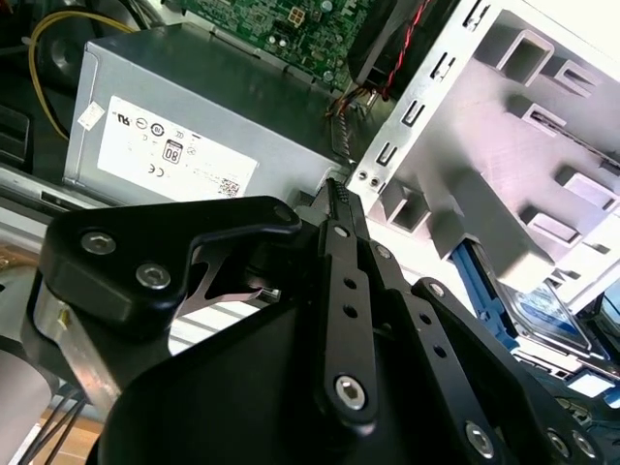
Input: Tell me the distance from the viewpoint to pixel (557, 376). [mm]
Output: 285mm from the camera.
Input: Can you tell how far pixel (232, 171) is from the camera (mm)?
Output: It's roughly 205mm from the lens.
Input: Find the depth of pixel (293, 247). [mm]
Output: Somewhere near 111mm.
